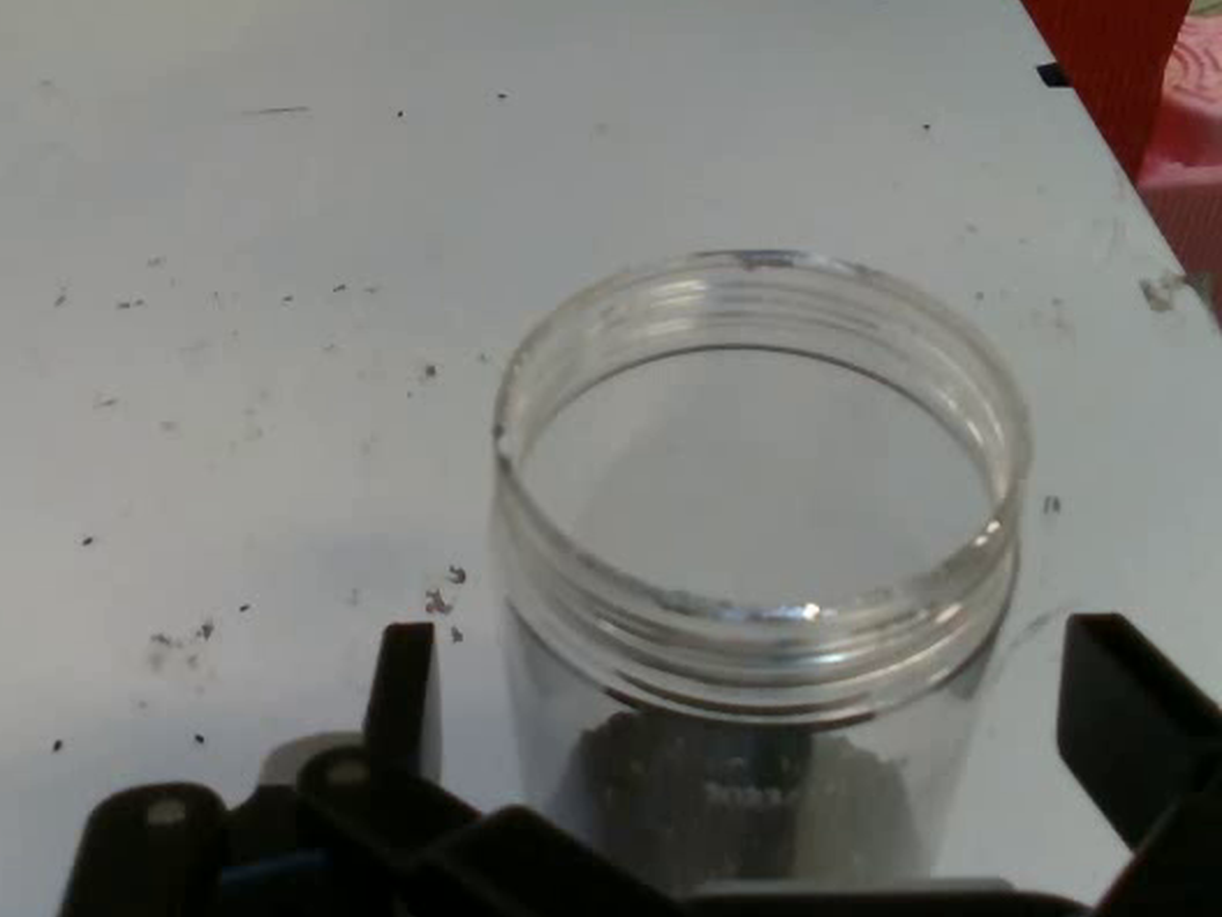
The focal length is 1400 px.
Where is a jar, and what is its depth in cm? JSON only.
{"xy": [762, 450], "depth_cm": 19.2}
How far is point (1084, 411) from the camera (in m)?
0.405
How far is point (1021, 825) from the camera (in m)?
0.317
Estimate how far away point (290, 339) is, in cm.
46.1
